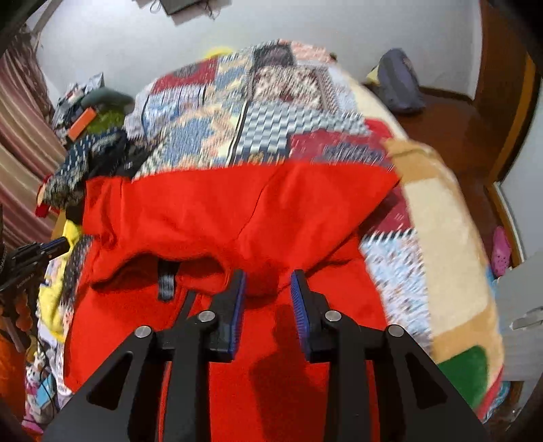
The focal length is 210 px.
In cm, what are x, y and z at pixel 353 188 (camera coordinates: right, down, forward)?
(9.6, -4.0, 21.2)

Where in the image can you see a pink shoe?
[501, 252]

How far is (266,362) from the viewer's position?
0.461ft

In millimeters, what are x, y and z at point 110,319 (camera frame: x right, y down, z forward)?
(-168, 103, 164)

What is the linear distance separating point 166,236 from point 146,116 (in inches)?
21.93

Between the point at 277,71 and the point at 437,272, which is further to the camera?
the point at 277,71

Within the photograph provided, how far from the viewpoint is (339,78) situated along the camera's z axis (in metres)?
0.435

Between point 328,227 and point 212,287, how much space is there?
0.126 m

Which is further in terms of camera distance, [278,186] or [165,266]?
[278,186]

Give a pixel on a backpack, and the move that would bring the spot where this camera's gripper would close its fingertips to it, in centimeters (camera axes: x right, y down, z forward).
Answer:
[400,85], offset (84.4, -90.2, 74.9)

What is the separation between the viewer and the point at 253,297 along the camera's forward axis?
181 millimetres

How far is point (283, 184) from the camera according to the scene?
0.242 m

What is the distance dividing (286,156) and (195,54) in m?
1.415

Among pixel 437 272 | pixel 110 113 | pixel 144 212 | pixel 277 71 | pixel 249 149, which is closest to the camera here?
pixel 437 272

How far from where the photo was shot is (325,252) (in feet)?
0.625

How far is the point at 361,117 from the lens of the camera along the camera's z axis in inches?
14.59

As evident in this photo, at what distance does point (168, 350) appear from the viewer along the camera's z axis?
0.201 ft

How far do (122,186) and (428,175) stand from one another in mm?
508

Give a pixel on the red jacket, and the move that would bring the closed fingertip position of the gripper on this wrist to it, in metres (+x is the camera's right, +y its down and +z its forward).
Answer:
(238, 211), offset (-0.033, -0.052, 0.114)

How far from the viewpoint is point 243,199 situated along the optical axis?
24.9 cm
